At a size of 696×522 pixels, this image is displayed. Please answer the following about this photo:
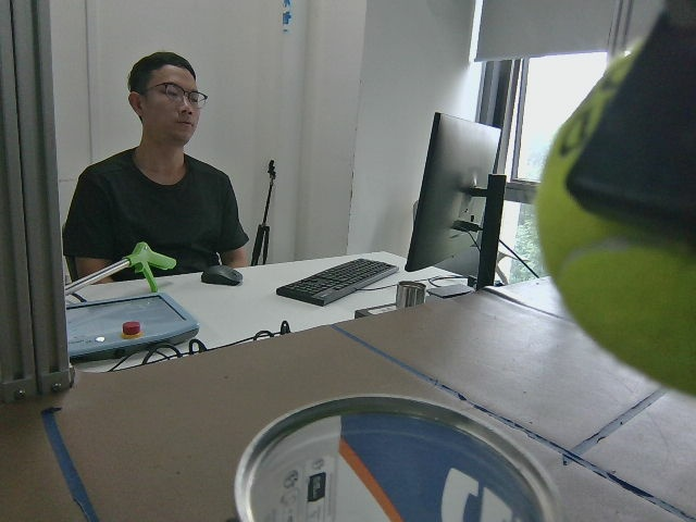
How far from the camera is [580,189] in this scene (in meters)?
0.154

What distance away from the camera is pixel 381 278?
4.671ft

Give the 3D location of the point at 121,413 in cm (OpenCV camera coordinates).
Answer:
(-23.1, 15.3, 51.5)

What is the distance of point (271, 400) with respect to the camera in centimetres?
56.5

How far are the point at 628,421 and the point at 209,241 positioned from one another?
112.3 centimetres

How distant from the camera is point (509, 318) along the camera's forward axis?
908 mm

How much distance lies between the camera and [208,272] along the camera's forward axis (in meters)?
1.274

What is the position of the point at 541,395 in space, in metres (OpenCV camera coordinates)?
(0.238, 0.162, 0.625)

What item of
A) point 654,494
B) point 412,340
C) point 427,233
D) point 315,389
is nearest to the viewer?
point 654,494

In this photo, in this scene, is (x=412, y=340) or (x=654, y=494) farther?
(x=412, y=340)

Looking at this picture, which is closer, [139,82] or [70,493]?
[70,493]

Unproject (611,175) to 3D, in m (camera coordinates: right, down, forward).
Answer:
(0.076, -0.025, 0.145)

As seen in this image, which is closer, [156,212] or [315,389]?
[315,389]

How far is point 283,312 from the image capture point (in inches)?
43.42

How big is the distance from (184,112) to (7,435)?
3.171ft

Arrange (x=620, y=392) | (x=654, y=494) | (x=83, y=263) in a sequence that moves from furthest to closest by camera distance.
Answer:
(x=83, y=263) > (x=620, y=392) > (x=654, y=494)

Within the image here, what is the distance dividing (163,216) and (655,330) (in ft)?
4.272

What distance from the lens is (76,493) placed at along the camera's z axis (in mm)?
401

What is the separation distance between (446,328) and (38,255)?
58.3cm

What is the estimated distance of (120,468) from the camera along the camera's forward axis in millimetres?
434

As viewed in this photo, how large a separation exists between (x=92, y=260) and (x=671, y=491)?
1.222m

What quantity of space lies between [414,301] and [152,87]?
0.826 metres

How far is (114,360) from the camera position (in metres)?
0.835
